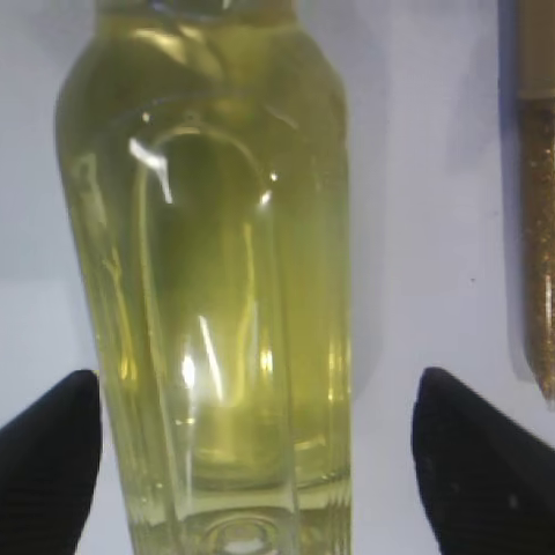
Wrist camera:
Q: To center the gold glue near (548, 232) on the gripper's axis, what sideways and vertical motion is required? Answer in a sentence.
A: In the gripper's own frame, pointing the fingers straight at the gold glue near (548, 232) calls for a shift of 3.3 inches right and 0.8 inches up.
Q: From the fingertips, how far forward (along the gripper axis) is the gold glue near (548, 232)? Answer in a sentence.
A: The gripper's remaining advance to be level with the gold glue near (548, 232) is 2.2 inches.
